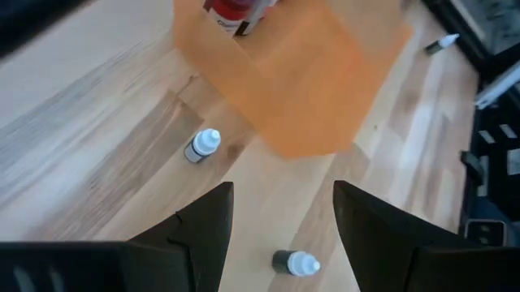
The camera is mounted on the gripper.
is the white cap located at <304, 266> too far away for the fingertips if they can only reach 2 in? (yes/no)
yes

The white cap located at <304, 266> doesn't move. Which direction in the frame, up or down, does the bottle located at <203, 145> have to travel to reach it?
down

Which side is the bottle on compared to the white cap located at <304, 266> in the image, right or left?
left

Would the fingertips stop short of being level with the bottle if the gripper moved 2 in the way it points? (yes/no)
yes

